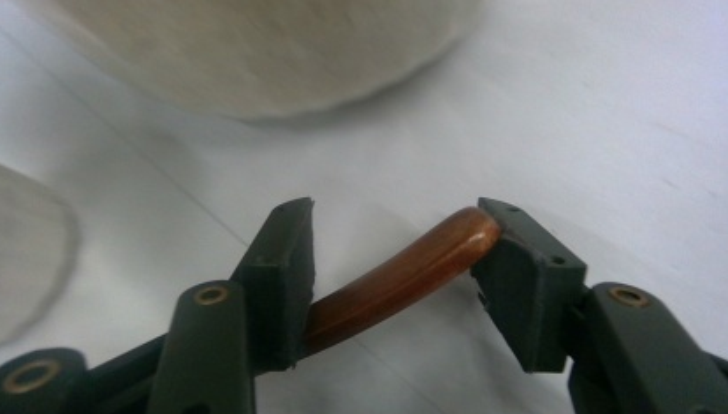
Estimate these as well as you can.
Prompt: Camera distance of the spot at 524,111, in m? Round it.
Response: roughly 0.13 metres

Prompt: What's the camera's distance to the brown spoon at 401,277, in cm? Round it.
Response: roughly 8 centimetres

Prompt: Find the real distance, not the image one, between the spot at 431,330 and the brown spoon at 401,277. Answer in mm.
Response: roughly 36 millimetres

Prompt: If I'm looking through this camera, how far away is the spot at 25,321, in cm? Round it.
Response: roughly 12 centimetres

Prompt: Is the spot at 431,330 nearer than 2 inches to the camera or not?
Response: no

